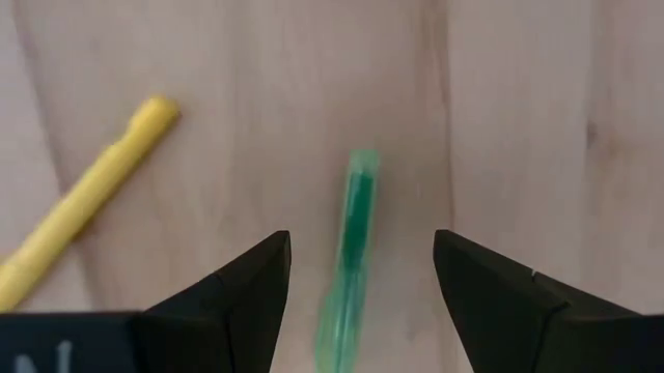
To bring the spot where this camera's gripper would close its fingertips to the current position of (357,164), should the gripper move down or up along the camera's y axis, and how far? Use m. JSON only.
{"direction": "up", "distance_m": 0.028}

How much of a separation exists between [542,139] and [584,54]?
0.030 metres

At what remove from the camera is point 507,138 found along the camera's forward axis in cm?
11.4

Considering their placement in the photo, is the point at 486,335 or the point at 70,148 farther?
the point at 70,148

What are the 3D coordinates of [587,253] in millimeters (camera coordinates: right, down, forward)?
(92, 23, 121)

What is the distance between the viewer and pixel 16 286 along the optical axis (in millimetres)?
115

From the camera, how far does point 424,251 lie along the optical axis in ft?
0.397

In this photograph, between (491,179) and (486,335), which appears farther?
(491,179)

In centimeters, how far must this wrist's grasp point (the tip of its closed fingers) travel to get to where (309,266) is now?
2.5

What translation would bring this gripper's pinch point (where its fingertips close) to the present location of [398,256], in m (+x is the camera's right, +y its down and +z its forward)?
(0.013, 0.005, 0.012)

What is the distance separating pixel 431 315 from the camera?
0.126 metres

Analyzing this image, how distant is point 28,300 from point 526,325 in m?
0.163

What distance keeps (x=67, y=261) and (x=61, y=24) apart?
0.267 ft

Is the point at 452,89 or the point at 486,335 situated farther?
the point at 452,89

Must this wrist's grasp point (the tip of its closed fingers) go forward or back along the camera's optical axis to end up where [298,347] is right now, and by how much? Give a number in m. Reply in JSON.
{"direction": "forward", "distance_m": 0.018}

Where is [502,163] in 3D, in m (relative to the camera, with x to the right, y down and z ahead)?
(0.058, -0.009, 0.115)

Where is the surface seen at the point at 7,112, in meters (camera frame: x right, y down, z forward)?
(-0.110, -0.026, 0.112)

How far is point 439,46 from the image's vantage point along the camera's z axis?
108mm

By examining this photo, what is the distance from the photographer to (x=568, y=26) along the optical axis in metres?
0.107

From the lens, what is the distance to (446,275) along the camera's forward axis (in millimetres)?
97

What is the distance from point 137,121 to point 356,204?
0.245 feet

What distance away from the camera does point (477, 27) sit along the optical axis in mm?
107

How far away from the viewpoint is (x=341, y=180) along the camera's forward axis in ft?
0.381

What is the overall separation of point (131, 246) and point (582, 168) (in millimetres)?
162
